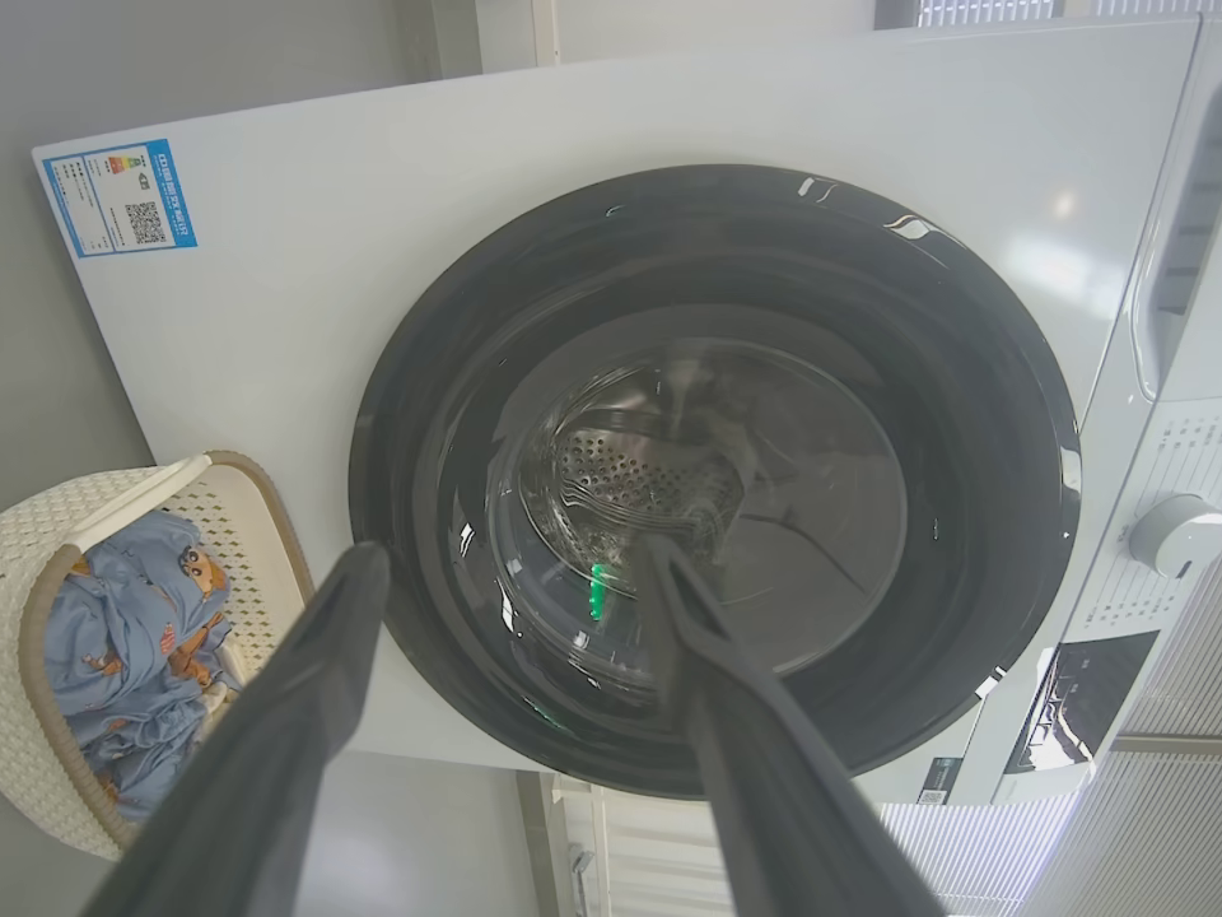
Input: Which side, left or right, should the arm veer to deliberately nudge the garment at (135, 619)?
A: left
B: right
Output: A
Input: After a horizontal flip (left swapped with right), which half of the image would the garment at (135, 619) be in, right or left?
A: left
B: right
Output: B
